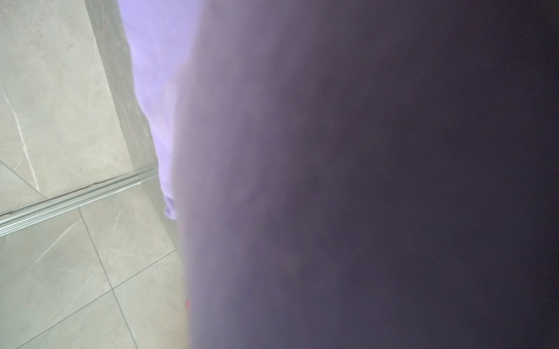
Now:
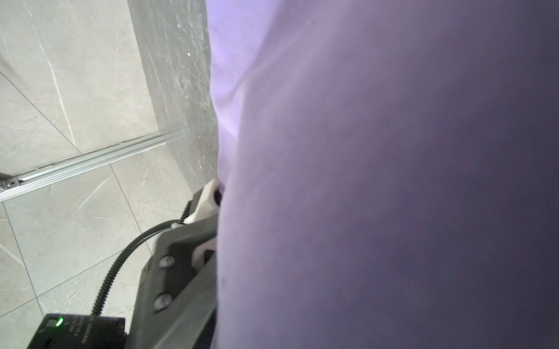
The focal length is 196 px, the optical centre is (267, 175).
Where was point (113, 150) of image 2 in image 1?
[83, 193]
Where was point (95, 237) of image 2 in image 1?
[53, 293]
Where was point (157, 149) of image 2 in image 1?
[132, 189]
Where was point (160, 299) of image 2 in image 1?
out of view
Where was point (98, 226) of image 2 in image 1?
[58, 279]
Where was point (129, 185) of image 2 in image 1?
[98, 229]
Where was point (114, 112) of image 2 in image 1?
[85, 155]
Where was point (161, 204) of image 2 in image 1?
[133, 248]
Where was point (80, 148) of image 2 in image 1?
[44, 193]
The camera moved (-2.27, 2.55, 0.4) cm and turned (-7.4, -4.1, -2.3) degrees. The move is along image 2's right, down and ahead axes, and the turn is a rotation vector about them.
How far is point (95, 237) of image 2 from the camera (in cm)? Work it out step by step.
In image 1: (53, 293)
Lens distortion: small, but non-square pixels can throw off triangulation
Depth ~ 56.8 cm
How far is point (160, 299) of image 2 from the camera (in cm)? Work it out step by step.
In image 1: out of view, so can't triangulate
Depth ~ 10.3 cm
